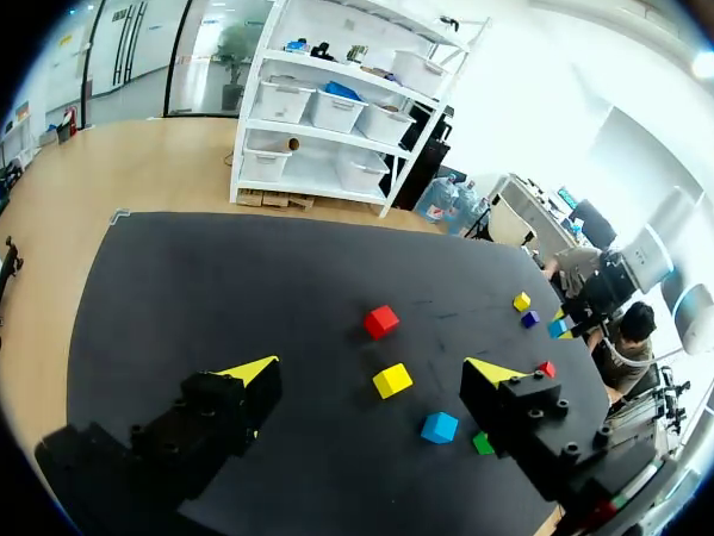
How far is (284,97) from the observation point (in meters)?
1.063

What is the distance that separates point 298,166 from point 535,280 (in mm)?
1637

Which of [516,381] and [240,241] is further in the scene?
[240,241]

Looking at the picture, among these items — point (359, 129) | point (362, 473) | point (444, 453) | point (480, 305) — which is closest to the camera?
point (362, 473)

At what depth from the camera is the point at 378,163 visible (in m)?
1.706

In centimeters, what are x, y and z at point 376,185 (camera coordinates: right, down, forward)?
(13.5, -60.2, 175.3)

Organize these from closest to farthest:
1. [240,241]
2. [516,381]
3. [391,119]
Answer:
[516,381] → [240,241] → [391,119]

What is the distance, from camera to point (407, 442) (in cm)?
24.1

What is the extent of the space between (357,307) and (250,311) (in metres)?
0.148

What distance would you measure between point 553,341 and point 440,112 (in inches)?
57.20

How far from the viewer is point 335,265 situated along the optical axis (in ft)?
1.297

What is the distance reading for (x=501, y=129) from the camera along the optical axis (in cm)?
199.8

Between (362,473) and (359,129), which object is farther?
(359,129)

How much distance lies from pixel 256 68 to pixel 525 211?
279.9 cm

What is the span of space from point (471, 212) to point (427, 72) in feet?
4.052

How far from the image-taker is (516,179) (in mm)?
2250

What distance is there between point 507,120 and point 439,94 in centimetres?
129.3

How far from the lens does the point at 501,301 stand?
0.501 metres

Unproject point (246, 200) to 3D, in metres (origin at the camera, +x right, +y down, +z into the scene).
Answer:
(-0.729, -0.439, 1.491)

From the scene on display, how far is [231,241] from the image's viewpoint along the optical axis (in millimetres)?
349

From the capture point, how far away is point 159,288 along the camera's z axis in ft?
0.824

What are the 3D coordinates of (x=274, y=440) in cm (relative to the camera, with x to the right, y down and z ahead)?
(-8.6, 17.4, 20.1)

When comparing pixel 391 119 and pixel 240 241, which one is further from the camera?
pixel 391 119
